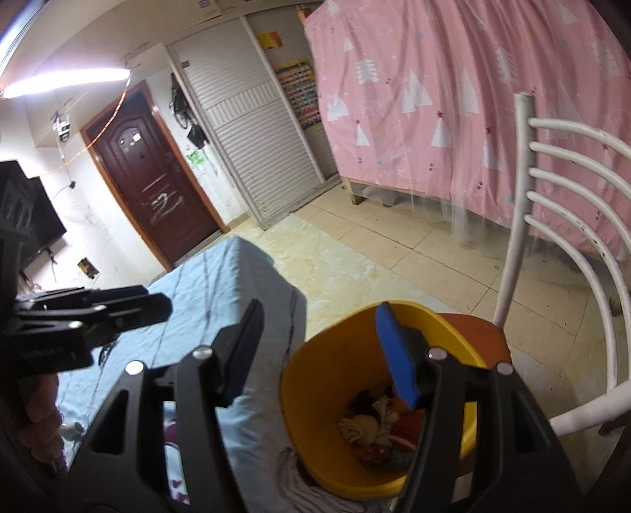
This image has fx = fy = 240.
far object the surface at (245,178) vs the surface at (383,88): the surface at (245,178)
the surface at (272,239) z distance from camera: 6.7 feet
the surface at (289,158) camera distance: 6.9 feet
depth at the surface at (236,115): 5.7 feet
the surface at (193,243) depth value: 8.4 feet
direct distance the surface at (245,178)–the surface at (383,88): 4.4 feet
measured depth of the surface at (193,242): 8.3 feet
